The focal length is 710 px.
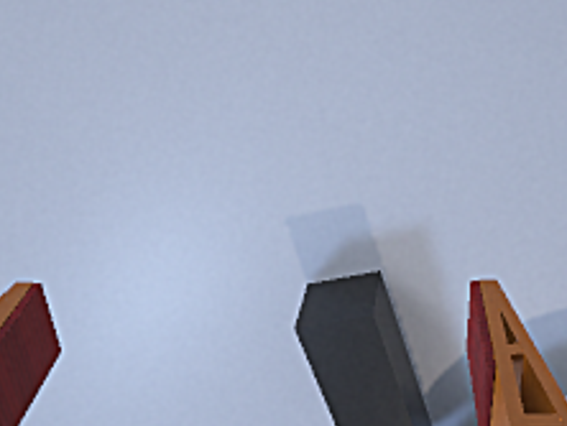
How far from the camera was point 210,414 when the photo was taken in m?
0.316

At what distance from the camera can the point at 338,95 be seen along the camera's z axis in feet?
0.752

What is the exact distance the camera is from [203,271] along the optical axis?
27.7 centimetres

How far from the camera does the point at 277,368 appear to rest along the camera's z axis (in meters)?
0.295

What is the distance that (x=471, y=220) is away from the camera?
0.242 metres

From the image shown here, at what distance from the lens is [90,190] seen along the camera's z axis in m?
0.268

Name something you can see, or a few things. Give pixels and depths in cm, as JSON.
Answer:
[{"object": "block", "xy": [366, 378], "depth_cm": 25.4}]
